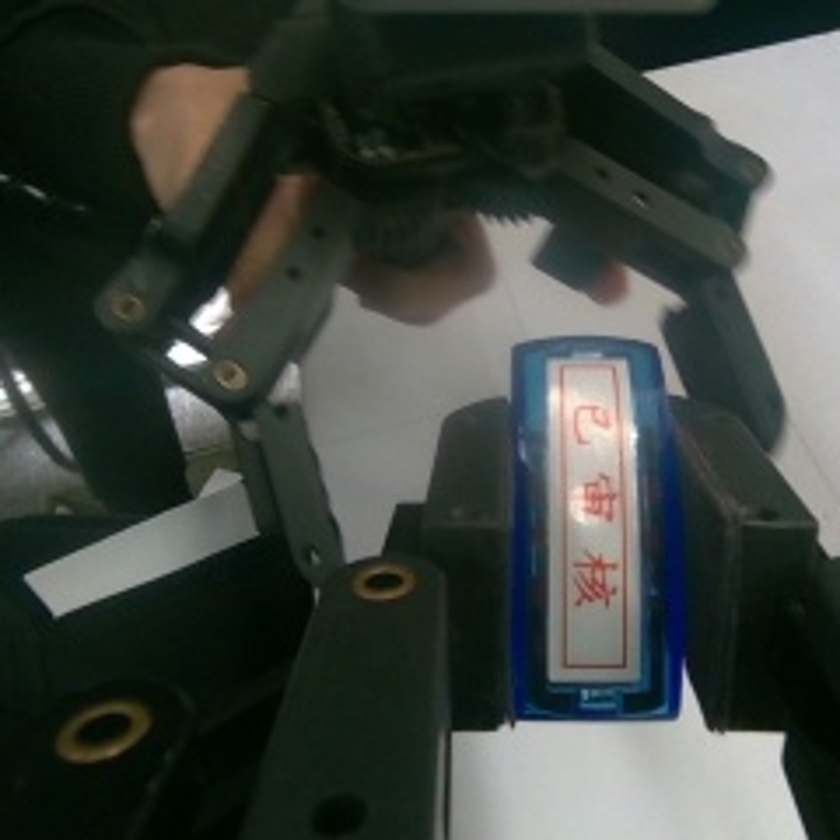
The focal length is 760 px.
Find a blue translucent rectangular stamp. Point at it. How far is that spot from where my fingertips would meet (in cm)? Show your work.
Where the fingertips would meet: at (576, 463), depth ≈ 11.2 cm
Blue translucent rectangular stamp: at (596, 516), depth ≈ 8.4 cm
Forward = object depth − fingertip depth = 8.4 − 11.2 = -2.8 cm
Right of the fingertips ≈ 0.0 cm
Down from the fingertips ≈ 0.4 cm
Distance = √(forward² + right² + down²) = √((-2.8)² + 0.0² + 0.4²) = 2.8 cm
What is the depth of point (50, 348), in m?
0.413
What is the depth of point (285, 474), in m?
0.148
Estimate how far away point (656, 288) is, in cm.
37.1
